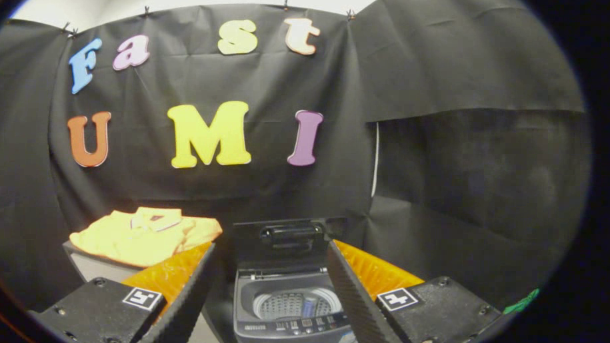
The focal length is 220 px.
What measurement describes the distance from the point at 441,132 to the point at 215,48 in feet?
3.412

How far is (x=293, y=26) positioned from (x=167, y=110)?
2.536ft

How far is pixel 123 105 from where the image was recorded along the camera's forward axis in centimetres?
67.1

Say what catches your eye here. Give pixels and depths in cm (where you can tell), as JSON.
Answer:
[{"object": "yellow folded garment", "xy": [145, 235], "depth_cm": 38.4}, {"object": "small grey top-loader", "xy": [290, 326]}]

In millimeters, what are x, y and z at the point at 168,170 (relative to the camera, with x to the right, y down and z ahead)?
(-588, 0, 797)

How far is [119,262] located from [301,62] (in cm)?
109.5

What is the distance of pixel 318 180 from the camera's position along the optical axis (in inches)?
40.39

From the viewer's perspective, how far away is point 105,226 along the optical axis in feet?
1.169

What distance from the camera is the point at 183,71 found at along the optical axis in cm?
74.0

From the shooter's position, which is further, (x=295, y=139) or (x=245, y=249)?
(x=295, y=139)

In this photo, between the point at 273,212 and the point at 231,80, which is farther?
the point at 273,212

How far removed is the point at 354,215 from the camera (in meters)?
1.048

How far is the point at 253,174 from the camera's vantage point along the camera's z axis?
0.933 meters

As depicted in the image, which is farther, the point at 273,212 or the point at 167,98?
the point at 273,212

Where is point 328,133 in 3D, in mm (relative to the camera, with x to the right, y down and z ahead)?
(113, -205, 1002)

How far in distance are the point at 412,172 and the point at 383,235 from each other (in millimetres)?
377

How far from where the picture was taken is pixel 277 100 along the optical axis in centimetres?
89.9

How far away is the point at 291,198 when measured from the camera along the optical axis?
1012 mm
